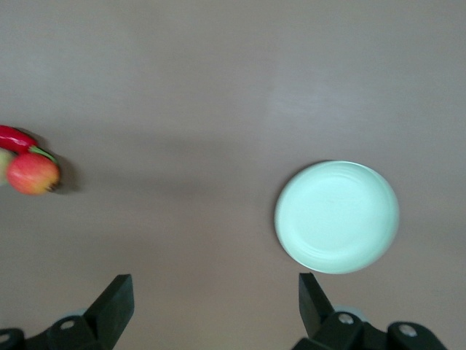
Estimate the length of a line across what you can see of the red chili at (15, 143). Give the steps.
Physical size ≈ 3.9 cm
Opposite edges: (13, 150), (20, 131)
Apparent size = sqrt((20 - 13)^2 + (150 - 131)^2) = 20 px
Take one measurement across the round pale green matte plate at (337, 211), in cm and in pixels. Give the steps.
Physical size ≈ 22.3 cm
Opposite edges: (336, 161), (336, 273)
Apparent size = 273 - 161 = 112 px
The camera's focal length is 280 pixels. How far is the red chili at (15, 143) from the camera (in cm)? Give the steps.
Distance from the camera = focal length * physical size / apparent size = 280 * 3.9 / 20 = 54.6 cm
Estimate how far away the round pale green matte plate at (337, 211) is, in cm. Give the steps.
Distance from the camera = focal length * physical size / apparent size = 280 * 22.3 / 112 = 55.8 cm
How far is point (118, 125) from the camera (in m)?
0.543
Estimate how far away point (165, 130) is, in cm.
54.1
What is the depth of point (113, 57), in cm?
51.9
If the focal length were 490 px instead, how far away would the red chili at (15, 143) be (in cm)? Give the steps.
Distance from the camera = focal length * physical size / apparent size = 490 * 3.9 / 20 = 95.5 cm
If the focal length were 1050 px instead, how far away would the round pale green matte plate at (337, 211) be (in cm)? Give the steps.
Distance from the camera = focal length * physical size / apparent size = 1050 * 22.3 / 112 = 209.1 cm
